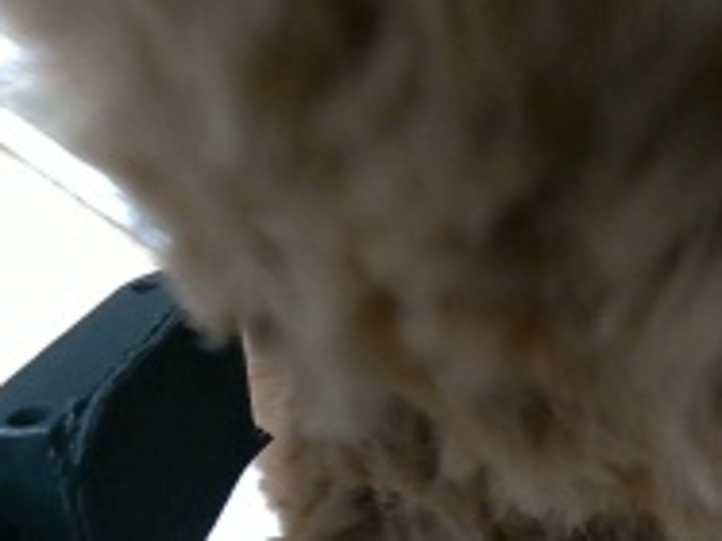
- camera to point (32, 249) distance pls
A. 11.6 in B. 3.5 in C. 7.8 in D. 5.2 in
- A.
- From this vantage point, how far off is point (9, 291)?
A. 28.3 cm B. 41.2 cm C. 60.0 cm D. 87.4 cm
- A.
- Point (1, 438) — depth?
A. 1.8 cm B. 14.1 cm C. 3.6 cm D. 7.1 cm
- D.
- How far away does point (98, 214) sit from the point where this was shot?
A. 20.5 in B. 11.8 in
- B.
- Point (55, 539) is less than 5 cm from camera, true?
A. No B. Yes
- A.
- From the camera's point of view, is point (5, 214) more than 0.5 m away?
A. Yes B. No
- B.
